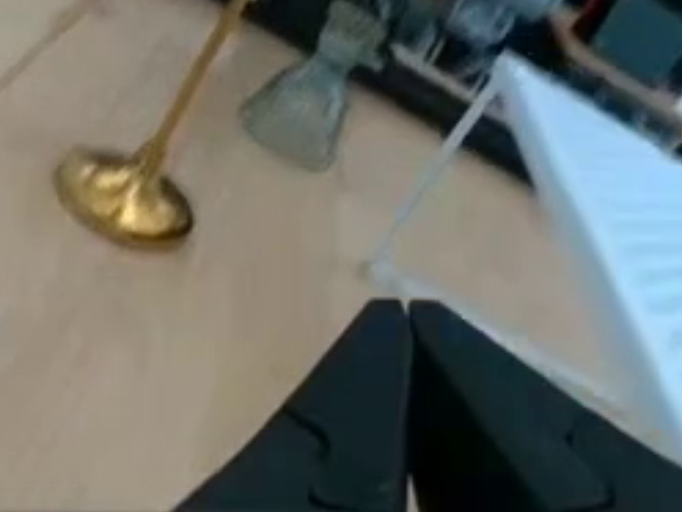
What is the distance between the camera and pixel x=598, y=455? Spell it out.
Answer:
sixty-eight millimetres
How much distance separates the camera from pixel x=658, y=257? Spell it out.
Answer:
three hundred six millimetres
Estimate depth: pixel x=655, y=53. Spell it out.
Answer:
two thousand two hundred eighty-nine millimetres
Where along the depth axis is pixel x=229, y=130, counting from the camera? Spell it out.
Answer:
five hundred forty millimetres
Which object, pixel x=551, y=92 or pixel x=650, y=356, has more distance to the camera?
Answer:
pixel x=551, y=92
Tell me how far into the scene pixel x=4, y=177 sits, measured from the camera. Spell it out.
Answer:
three hundred eighty millimetres
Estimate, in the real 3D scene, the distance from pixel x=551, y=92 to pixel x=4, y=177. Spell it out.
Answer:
two hundred fifty-eight millimetres
